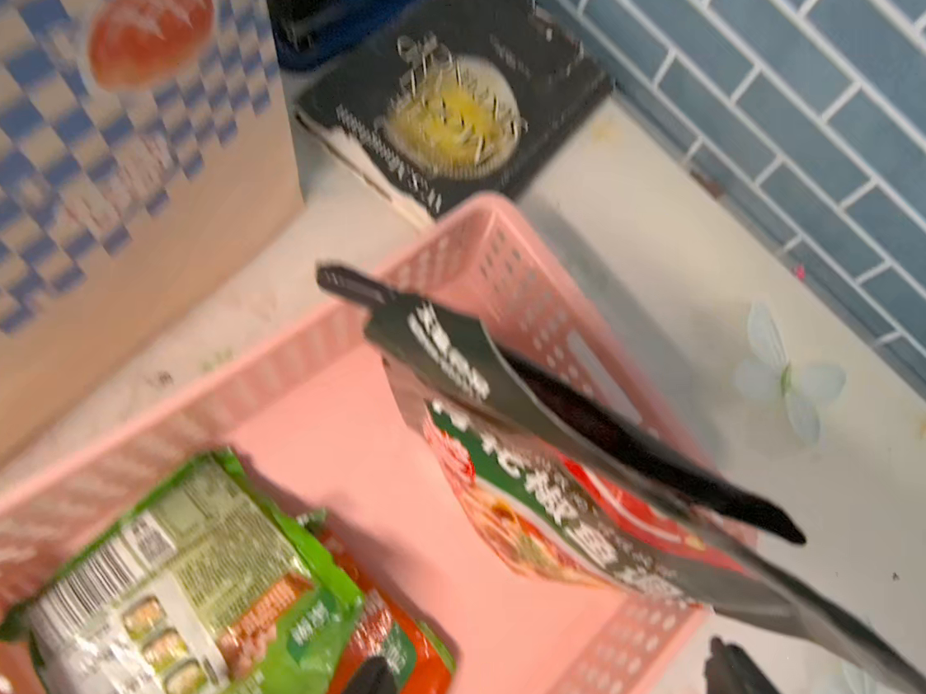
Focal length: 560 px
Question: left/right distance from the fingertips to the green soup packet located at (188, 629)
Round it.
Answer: Left: 18 cm.

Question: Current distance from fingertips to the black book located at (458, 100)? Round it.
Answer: 43 cm.

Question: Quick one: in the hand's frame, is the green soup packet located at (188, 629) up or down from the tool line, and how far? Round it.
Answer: Down: 16 cm.

